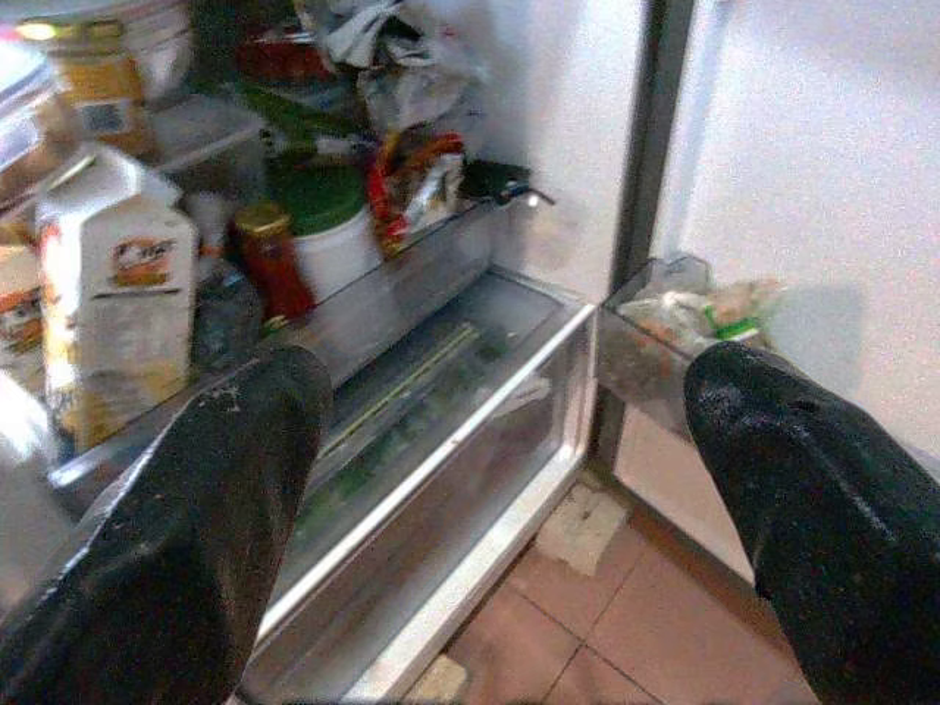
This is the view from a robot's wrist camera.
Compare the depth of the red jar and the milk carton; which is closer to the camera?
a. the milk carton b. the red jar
a.
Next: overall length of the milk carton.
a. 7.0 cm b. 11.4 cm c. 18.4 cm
c.
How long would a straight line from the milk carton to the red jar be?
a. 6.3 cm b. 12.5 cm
b.
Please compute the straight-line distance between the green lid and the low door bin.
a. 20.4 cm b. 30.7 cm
b.
